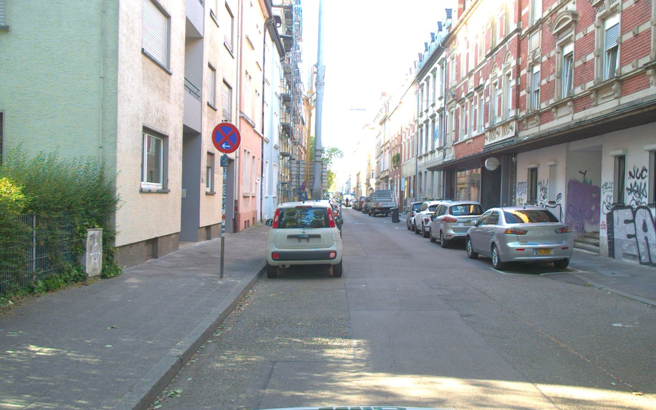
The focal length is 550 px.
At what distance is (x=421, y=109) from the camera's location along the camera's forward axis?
49.5 metres

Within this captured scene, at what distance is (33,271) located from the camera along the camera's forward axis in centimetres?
750

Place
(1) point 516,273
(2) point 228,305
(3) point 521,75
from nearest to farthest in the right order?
(2) point 228,305 < (1) point 516,273 < (3) point 521,75

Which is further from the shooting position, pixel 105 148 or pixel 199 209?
pixel 199 209

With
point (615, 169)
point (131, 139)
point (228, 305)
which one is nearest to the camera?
point (228, 305)

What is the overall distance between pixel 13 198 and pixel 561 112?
1735cm

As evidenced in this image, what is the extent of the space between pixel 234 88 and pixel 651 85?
593 inches

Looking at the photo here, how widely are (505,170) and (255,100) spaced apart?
1235 cm

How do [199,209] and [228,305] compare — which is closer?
[228,305]

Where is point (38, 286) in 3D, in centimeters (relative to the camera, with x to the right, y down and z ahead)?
(-405, 112, 759)

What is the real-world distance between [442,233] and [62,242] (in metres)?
14.3

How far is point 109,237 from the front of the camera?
32.9 feet

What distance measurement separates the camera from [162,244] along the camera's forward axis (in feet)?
43.4

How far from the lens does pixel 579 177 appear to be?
735 inches

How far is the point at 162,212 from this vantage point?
513 inches

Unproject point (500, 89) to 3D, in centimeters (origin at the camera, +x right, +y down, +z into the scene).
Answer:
(788, -507, 2609)

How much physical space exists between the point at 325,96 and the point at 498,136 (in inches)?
827

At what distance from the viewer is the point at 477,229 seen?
15776 millimetres

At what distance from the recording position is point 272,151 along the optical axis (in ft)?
121

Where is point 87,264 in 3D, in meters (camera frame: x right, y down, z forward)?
(-4.00, 0.97, 8.98)

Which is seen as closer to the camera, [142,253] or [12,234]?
[12,234]

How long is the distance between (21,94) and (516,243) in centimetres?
1073

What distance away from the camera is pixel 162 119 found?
42.0 ft
